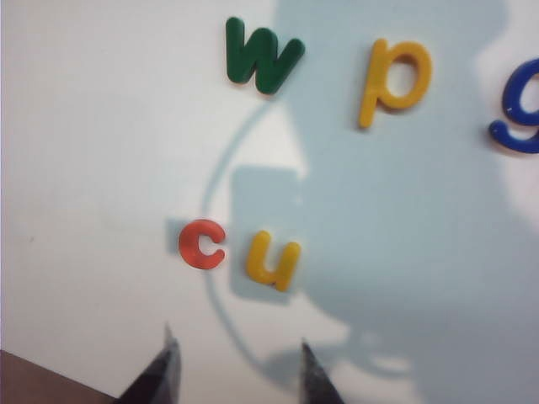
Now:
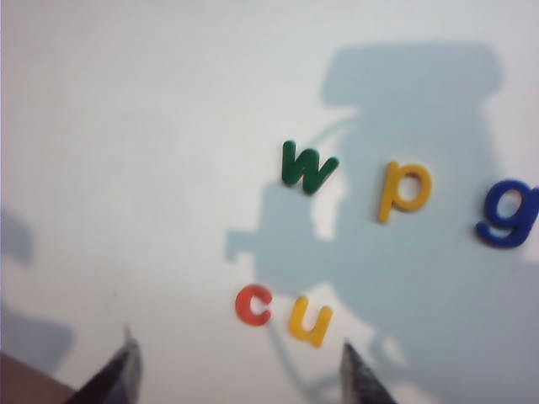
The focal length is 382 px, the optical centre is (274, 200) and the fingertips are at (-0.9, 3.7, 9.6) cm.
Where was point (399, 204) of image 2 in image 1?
[388, 103]
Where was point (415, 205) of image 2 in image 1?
[409, 103]
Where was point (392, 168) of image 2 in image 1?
[378, 51]
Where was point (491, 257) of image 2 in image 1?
[510, 170]
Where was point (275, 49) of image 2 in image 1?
out of view
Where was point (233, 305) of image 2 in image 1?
[177, 246]
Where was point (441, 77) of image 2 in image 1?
out of view
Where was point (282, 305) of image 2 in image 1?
[238, 239]
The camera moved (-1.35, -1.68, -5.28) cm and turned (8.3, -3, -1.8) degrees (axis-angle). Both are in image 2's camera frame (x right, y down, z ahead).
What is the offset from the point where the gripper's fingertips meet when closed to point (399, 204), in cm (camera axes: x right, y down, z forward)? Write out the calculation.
In image 1: (388, 103)
Lens distortion: small
With the camera's turn undone = (388, 103) rotated by (-8.3, 3, 1.8) degrees = (409, 163)
Parallax in y = 163 − 204 = -41 px
Pixels from centre = 163 − 200 = -37 px
Depth = (focal length × move down − pixels from centre × move ahead) ÷ parallax = (382 × (-1.68) − (-37) × (-5.28)) ÷ (-41) = (-641.76 − 195.36) ÷ (-41) = -837.12 ÷ (-41) = 20.4 cm
Right of the camera = (x − centre x) × depth ÷ focal length = (399 − 274) × 20.4 ÷ 382 = 6.7 cm
Down from the camera = (y − centre y) × depth ÷ focal length = (204 − 200) × 20.4 ÷ 382 = 0.2 cm
From the fingertips = (right, down, depth) − fingertips = (6.7, 0.2, 20.4) − (-0.9, 3.7, 9.6) = (7.6, -3.5, 10.8) cm
Between the fingers? no
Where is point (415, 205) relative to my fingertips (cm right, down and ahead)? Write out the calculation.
In image 1: (409, 103)
Lens distortion: small
With the camera's turn undone = (409, 103) rotated by (-8.3, 3, 1.8) degrees = (430, 163)
Parallax in y = 163 − 205 = -42 px
Pixels from centre = 163 − 200 = -37 px
Depth = (focal length × move down − pixels from centre × move ahead) ÷ parallax = (382 × (-1.68) − (-37) × (-5.28)) ÷ (-42) = (-641.76 − 195.36) ÷ (-42) = -837.12 ÷ (-42) = 19.9 cm
Right of the camera = (x − centre x) × depth ÷ focal length = (415 − 274) × 19.9 ÷ 382 = 7.3 cm
Down from the camera = (y − centre y) × depth ÷ focal length = (205 − 200) × 19.9 ÷ 382 = 0.3 cm
From the fingertips = (right, down, depth) − fingertips = (7.3, 0.3, 19.9) − (-0.9, 3.7, 9.6) = (8.2, -3.4, 10.3) cm
Between the fingers? no
